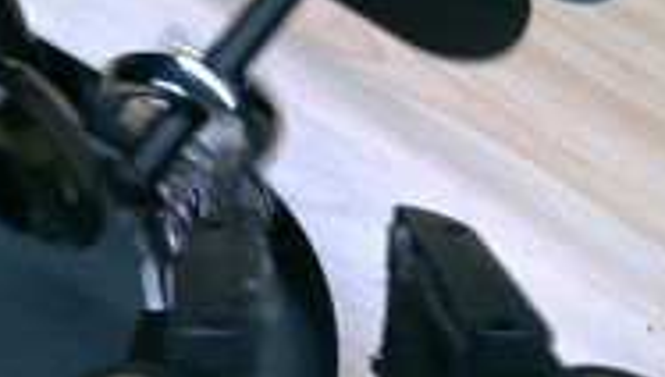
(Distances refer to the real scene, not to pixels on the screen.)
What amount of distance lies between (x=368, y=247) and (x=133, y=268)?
0.278ft

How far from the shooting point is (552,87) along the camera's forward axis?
1.040 feet

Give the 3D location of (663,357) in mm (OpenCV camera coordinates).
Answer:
(120, 62, 291)

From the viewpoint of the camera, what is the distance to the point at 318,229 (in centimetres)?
28.3

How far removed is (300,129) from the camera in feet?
0.960

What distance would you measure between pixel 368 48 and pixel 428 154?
0.048 meters

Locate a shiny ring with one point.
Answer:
[176,101]

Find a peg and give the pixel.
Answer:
(229, 40)

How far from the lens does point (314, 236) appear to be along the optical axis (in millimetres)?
282

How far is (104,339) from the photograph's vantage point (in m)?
0.254

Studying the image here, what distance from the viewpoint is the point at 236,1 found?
30.5 cm

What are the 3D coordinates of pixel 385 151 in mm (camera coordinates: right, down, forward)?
(19, -14, 296)

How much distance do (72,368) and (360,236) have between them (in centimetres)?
11.2

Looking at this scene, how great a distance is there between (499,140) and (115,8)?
156 millimetres

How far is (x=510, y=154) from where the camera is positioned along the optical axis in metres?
0.305

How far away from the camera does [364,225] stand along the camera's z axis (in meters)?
0.286
